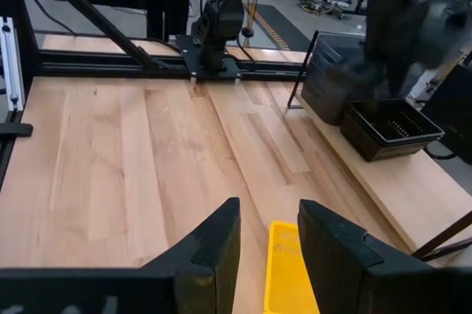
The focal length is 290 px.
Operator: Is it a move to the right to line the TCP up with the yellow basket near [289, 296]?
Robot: yes
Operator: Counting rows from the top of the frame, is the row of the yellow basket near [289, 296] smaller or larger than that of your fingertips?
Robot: larger
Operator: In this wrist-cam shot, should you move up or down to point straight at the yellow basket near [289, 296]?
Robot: down
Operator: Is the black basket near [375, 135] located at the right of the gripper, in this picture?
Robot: yes
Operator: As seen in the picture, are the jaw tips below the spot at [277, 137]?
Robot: yes
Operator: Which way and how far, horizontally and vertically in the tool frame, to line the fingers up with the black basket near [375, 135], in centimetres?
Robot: 21 cm to the right, then 7 cm down
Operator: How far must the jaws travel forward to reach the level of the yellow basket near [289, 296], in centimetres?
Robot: 17 cm
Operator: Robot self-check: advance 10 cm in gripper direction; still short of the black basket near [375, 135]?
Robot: yes
